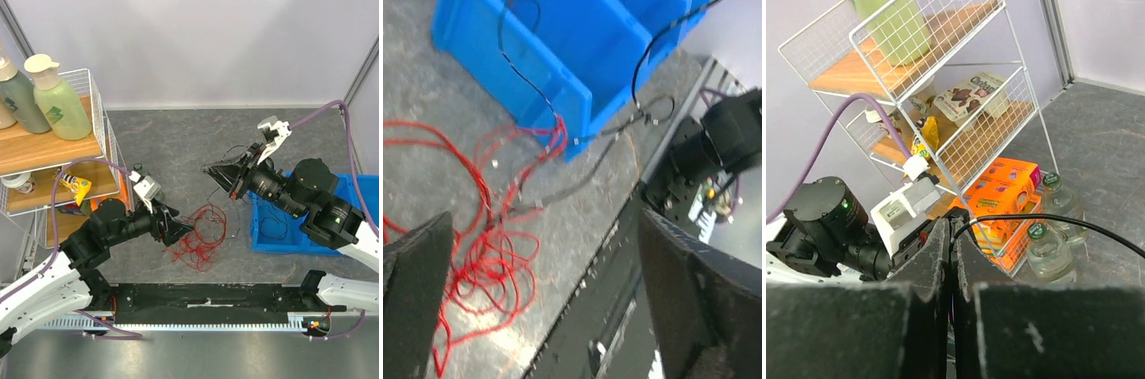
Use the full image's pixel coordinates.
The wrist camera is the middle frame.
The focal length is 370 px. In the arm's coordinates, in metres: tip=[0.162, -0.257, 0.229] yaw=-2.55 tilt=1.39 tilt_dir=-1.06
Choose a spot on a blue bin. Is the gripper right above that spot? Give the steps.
Blue bin: pixel (478, 31)
Where the gripper would land: (439, 306)
Gap right in the picture ≈ -0.010 m, ignoring height (the point only appears right of the landing spot because of the viewpoint)
Gap up in the picture ≈ 0.258 m
Picture right, in the arm's axes = (cos(yaw), sin(yaw)) = (cos(-2.55), sin(-2.55)) = (-0.830, -0.558)
Picture up, in the arm's axes = (-sin(yaw), cos(yaw)) = (0.558, -0.830)
Move = gap right × picture right + gap up × picture up = -0.010 × (-0.830, -0.558) + 0.258 × (0.558, -0.830) = (0.152, -0.209) m
New position = tip + move = (0.162, -0.257) + (0.152, -0.209) = (0.314, -0.466) m
Length of the move = √(0.152² + (-0.209)²) = 0.258 m
Lined up (within 0.02 m)? 0.258 ≥ 0.02, so no
